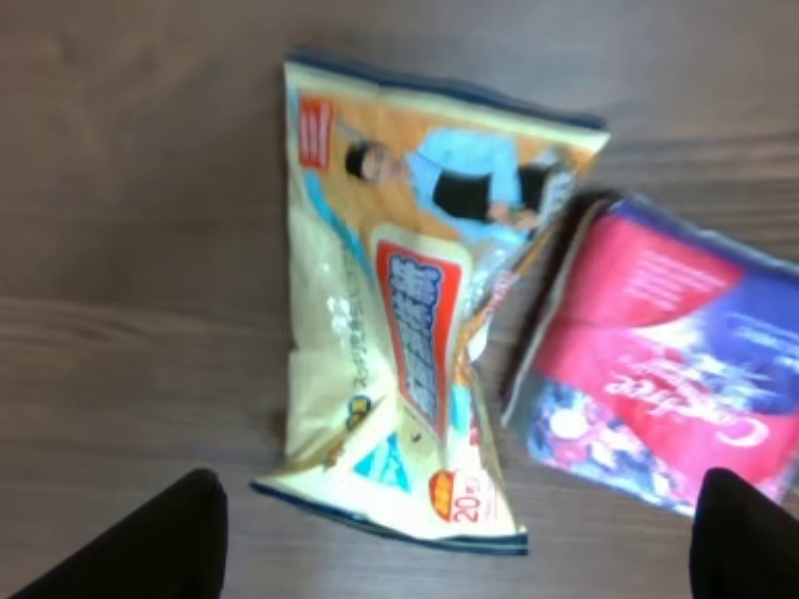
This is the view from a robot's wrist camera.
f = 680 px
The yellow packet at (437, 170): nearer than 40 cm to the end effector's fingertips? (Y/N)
Y

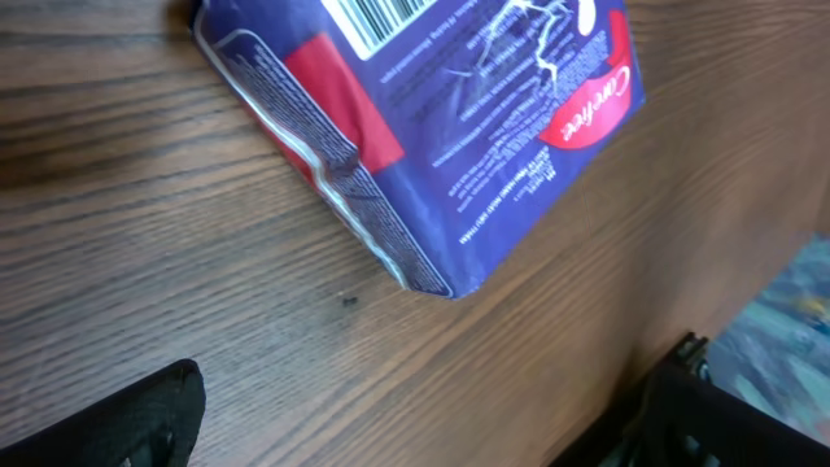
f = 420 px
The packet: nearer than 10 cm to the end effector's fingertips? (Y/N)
Y

